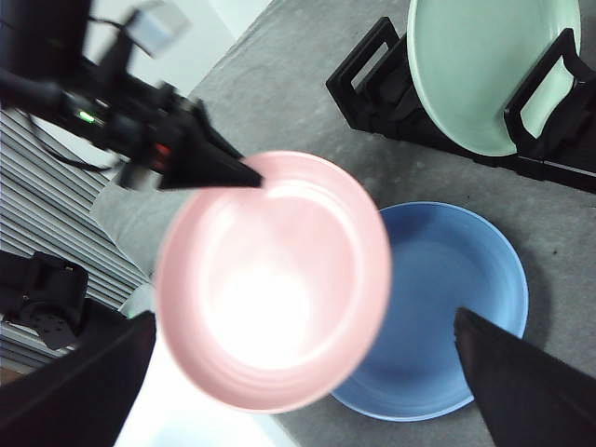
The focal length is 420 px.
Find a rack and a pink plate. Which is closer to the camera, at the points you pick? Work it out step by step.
Rack: at (373, 84), depth ≈ 48.7 cm
Pink plate: at (270, 278), depth ≈ 33.7 cm
Depths: 33.7 < 48.7
Answer: pink plate
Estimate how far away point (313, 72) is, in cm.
69.5
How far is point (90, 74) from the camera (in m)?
0.286
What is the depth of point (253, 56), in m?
0.845
